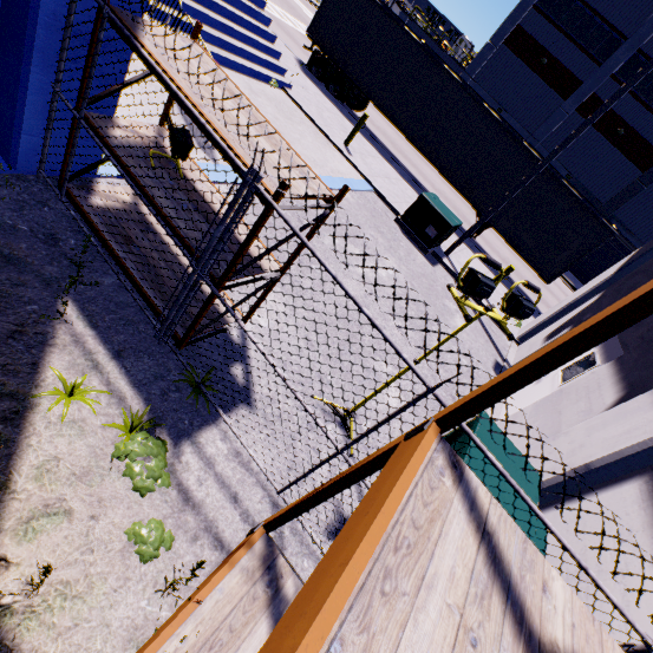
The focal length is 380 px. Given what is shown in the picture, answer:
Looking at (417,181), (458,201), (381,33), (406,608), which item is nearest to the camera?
(406,608)

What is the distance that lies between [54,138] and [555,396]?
26.3ft

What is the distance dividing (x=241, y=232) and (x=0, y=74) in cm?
279

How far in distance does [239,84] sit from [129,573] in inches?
466

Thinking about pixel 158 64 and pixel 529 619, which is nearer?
pixel 529 619

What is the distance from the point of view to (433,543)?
163 centimetres

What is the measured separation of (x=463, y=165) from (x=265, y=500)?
611 inches

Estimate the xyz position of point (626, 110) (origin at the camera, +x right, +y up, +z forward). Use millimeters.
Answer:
(22017, 15878, 27881)

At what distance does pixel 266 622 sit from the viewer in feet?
9.45

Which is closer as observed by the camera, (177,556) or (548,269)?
(177,556)

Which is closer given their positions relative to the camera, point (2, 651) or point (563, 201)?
point (2, 651)

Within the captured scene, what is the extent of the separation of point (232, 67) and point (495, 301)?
10.9 metres

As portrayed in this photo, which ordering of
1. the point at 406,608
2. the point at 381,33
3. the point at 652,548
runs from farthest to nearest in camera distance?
1. the point at 381,33
2. the point at 652,548
3. the point at 406,608

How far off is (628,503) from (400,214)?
10.2 m

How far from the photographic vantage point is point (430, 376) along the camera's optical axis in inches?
283

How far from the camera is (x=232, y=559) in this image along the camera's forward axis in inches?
118

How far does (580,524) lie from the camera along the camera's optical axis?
11.7ft

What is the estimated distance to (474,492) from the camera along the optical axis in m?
2.01

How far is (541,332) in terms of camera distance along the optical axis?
35.4ft

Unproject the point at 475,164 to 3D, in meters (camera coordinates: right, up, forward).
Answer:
(5.93, 6.46, 15.12)

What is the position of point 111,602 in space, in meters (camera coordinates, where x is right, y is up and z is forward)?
(-1.48, -1.90, 2.59)

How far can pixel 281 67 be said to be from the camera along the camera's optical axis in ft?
42.9

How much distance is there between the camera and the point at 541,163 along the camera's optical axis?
10426 millimetres
